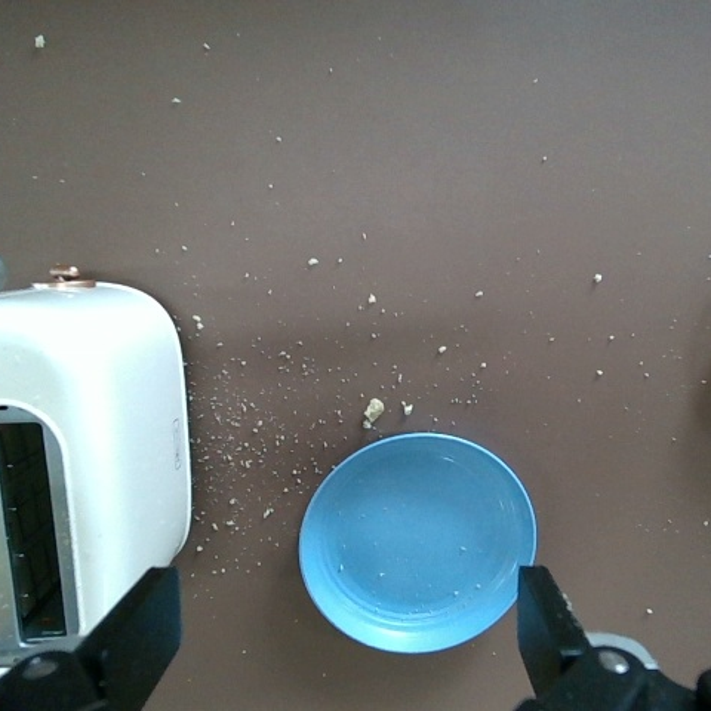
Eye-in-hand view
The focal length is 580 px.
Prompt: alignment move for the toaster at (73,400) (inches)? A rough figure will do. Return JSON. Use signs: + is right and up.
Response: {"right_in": -6, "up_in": 1}

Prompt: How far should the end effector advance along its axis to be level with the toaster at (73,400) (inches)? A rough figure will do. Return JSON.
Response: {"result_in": 5}

